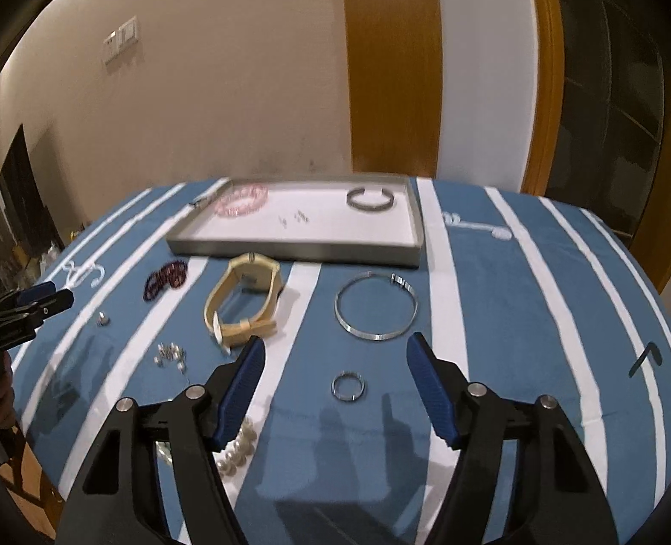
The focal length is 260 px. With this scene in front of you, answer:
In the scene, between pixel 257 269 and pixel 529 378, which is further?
pixel 257 269

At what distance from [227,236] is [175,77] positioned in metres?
0.46

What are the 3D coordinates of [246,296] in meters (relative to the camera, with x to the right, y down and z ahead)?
(-0.083, 0.022, 0.236)

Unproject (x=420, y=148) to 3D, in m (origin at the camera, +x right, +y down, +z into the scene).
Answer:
(0.156, -0.228, 0.429)

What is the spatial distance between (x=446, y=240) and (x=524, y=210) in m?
0.21

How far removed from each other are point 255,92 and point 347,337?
492 millimetres

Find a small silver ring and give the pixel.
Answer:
(347, 386)

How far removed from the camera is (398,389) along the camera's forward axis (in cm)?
16.1

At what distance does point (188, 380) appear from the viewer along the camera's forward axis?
167 millimetres

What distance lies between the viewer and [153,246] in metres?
0.32

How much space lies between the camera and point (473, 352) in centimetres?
17.6

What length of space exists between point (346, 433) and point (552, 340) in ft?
0.63

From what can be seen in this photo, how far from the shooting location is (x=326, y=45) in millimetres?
339

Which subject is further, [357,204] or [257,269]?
[357,204]

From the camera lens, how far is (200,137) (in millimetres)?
493

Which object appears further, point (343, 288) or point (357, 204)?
point (357, 204)

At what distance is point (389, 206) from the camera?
0.35 metres

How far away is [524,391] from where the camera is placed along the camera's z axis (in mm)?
143
